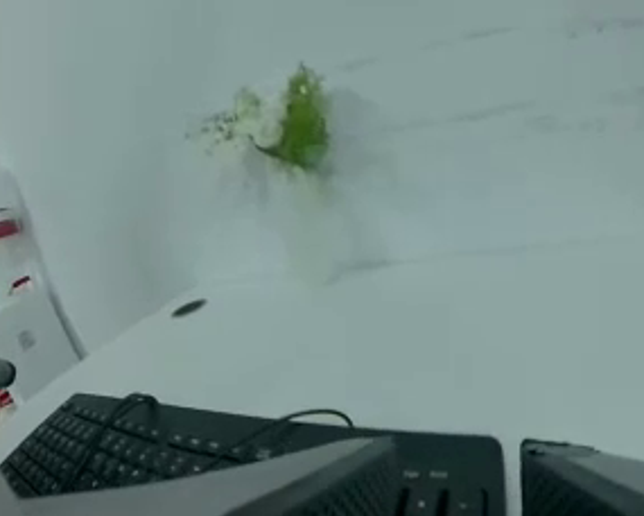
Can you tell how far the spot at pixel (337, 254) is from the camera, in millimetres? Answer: Depth: 556 mm.
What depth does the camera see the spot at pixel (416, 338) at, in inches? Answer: That's 12.3 in.
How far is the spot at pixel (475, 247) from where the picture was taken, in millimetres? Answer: Depth: 469 mm.
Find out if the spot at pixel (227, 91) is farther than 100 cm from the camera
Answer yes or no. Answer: No
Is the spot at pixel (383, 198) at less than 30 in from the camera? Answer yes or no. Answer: Yes
